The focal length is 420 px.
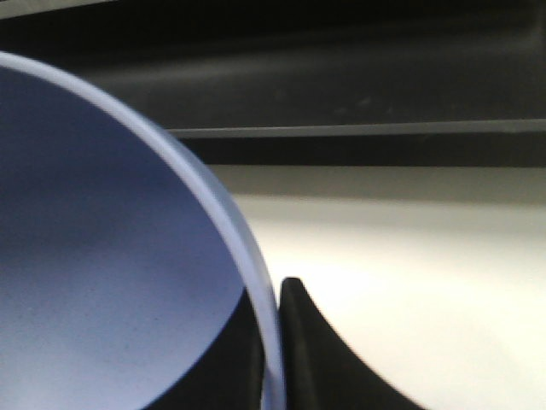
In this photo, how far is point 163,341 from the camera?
0.490 ft

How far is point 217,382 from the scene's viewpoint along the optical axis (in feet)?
0.23

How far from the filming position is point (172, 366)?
14.8 cm

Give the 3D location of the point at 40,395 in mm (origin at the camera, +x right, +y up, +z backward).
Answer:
(-85, -72, -151)

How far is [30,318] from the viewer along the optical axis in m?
0.15

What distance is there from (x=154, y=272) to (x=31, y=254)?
0.05 meters

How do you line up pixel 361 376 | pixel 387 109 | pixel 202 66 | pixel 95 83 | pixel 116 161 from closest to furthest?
pixel 361 376
pixel 116 161
pixel 387 109
pixel 202 66
pixel 95 83

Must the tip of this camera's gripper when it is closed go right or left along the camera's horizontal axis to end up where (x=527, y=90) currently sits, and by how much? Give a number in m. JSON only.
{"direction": "right", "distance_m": 0.165}

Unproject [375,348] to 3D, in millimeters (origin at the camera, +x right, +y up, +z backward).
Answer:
(72, -110, -304)

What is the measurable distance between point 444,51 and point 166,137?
26.4 centimetres

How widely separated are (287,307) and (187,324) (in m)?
0.07

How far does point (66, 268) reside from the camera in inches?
6.02

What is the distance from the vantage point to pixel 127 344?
0.15 meters

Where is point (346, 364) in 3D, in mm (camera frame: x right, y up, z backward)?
(12, -29, -74)

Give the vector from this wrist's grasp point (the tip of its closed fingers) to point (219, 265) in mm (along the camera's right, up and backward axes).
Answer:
(-20, 9, -22)

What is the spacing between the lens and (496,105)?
284 millimetres

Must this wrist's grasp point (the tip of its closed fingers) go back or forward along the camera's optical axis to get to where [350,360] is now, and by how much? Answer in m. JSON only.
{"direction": "back", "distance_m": 0.042}

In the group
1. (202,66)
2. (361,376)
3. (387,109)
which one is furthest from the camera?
(202,66)

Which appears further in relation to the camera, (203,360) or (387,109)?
(387,109)

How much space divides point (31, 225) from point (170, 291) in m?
0.06

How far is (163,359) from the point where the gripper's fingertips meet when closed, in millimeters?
58

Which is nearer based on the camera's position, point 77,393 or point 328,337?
point 328,337

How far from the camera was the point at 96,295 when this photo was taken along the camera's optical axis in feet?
0.50

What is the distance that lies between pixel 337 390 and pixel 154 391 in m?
0.10

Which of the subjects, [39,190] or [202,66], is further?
[202,66]

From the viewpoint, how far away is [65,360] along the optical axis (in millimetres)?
154

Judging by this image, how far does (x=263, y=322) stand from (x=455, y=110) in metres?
0.26
